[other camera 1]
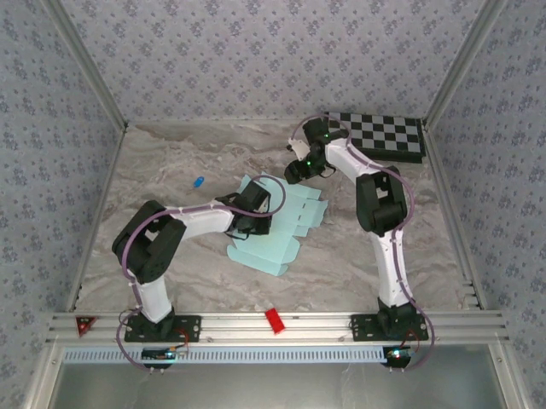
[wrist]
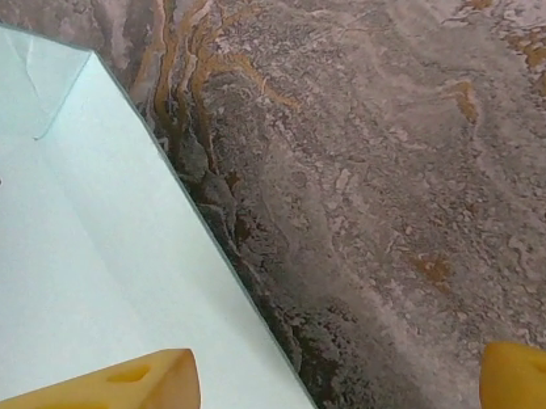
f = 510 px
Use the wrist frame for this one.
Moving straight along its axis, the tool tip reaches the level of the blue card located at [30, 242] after 55 millimetres.
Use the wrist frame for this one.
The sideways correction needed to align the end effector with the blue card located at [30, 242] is 88 millimetres left.
